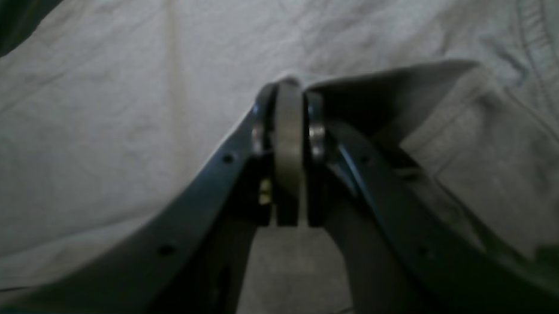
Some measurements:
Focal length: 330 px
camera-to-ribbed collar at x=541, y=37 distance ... 13.9 centimeters.
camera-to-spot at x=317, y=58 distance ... 20.3 centimeters.
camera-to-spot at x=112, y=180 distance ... 31.1 centimeters.
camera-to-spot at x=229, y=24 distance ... 24.6 centimeters.
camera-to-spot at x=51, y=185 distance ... 36.6 centimeters.
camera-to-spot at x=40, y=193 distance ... 37.2 centimeters.
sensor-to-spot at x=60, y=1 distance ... 39.3 centimeters.
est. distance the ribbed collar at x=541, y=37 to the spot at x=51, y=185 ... 43.5 centimeters.
